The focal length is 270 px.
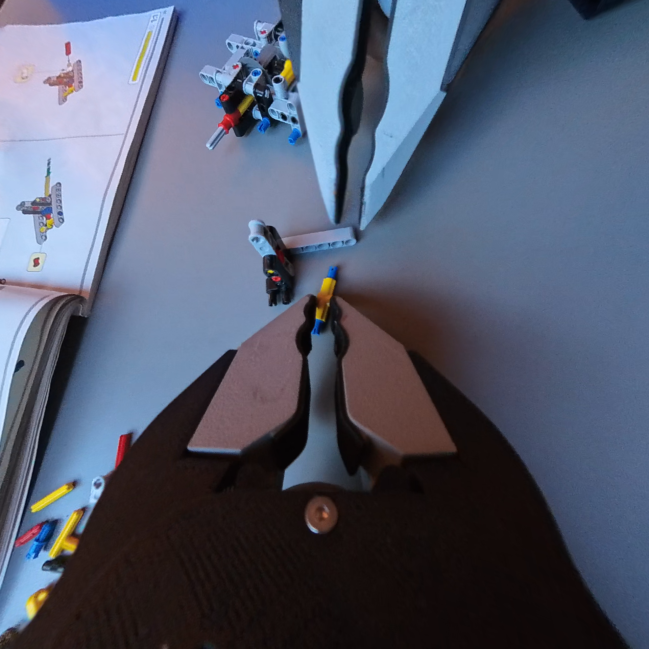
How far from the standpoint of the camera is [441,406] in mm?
75

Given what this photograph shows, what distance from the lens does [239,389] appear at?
0.262 ft

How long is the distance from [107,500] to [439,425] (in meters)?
0.08

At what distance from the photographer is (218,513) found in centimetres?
5.0

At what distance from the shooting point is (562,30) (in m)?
0.17

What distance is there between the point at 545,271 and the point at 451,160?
85 millimetres

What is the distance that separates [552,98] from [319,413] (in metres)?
0.23

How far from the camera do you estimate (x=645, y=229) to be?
139 mm

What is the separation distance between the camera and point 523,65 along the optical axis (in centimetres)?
17.2

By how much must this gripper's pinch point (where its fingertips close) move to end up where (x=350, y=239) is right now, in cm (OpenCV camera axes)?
(1.5, -3.4, 0.3)

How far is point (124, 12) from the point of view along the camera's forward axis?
24.9 centimetres

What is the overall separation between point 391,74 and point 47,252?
240mm

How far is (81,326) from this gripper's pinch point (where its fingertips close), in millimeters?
160

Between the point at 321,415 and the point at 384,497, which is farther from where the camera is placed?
the point at 321,415

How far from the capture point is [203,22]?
0.23 meters

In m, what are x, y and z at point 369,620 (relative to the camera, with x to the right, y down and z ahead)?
(0.006, 0.042, 0.039)

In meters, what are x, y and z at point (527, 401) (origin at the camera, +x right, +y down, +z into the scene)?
(0.097, 0.037, 0.129)

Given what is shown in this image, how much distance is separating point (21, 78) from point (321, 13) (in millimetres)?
313

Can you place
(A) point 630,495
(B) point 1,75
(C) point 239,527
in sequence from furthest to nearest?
(B) point 1,75
(A) point 630,495
(C) point 239,527

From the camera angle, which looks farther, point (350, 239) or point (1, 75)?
point (1, 75)

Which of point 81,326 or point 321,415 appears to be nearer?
point 321,415

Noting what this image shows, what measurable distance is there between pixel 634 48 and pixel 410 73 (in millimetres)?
173

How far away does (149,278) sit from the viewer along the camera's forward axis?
0.585 ft

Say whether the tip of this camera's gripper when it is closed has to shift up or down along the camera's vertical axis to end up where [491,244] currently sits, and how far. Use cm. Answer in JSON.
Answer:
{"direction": "up", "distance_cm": 2.9}

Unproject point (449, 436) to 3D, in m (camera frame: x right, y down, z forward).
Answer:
(0.031, 0.028, 0.068)

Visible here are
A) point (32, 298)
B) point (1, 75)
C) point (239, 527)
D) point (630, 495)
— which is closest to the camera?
point (239, 527)

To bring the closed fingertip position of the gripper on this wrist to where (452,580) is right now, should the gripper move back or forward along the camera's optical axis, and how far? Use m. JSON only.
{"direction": "back", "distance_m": 0.110}
